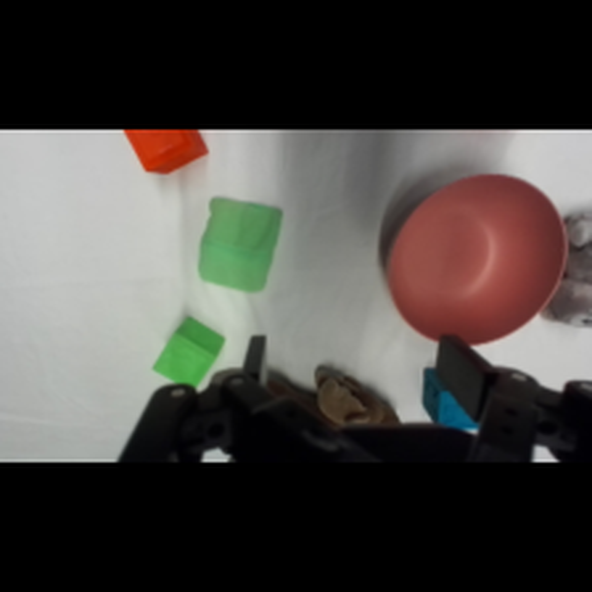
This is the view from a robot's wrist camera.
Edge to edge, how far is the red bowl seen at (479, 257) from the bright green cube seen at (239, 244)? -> 12 cm
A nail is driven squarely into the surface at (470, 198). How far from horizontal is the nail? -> 35 deg
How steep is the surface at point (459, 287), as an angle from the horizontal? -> 8 deg
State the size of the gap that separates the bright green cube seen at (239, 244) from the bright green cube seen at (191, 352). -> 6 cm
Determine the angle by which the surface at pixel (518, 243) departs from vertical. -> 30 deg
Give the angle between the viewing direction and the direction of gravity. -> 16 deg
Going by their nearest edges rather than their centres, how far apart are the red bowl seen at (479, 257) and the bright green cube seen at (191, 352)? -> 21 cm
